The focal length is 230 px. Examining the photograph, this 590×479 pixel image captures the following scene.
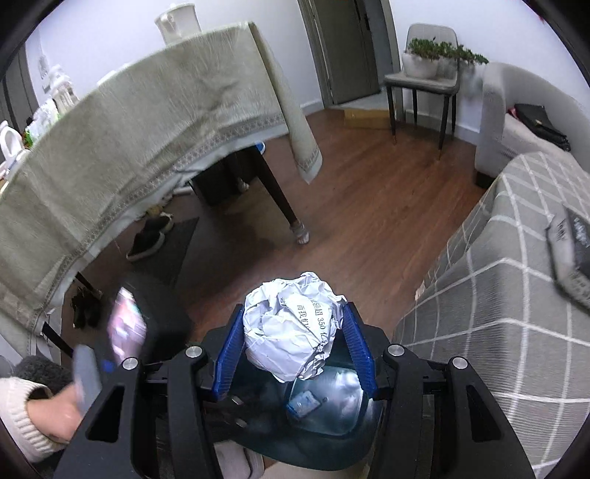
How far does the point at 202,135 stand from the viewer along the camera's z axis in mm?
389

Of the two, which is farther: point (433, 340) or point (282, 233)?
point (282, 233)

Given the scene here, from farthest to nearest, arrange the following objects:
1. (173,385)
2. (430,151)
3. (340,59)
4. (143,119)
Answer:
(340,59) > (430,151) > (143,119) > (173,385)

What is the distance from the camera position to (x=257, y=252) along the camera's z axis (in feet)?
2.805

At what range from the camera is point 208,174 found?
1017mm

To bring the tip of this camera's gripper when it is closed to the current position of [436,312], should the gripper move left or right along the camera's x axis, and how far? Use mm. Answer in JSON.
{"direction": "right", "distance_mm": 99}

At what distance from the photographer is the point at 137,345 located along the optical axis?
0.094 meters

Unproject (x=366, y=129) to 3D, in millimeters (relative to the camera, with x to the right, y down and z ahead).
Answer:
(519, -850, 1402)

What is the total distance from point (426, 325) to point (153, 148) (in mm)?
472

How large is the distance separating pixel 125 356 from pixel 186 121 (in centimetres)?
41.2

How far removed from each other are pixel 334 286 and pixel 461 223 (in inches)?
22.55

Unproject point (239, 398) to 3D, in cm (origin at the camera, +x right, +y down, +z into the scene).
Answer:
(-4.9, 13.4, 16.6)

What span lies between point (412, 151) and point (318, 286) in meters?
1.315

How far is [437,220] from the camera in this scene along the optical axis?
2.458 ft

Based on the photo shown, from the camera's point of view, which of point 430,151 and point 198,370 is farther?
point 430,151

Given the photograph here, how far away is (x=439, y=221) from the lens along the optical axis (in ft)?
2.430

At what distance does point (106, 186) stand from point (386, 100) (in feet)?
8.367

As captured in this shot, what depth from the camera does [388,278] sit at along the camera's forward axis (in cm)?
65.9

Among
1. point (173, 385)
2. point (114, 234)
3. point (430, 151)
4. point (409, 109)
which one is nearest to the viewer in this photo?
point (173, 385)

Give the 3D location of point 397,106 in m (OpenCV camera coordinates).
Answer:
(0.803, -1.104, 1.369)

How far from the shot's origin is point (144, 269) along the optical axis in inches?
37.90

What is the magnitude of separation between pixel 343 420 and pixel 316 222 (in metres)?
0.698

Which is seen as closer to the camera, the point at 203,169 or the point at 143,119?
the point at 143,119

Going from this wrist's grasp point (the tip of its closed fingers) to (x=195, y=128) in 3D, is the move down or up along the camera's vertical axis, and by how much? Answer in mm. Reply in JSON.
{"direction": "up", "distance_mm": 273}

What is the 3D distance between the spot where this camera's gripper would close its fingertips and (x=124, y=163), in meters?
0.411

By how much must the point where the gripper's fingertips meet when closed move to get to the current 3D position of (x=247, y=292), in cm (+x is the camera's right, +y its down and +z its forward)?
(-15.9, 11.3, 61.9)

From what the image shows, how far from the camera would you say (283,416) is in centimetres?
45.2
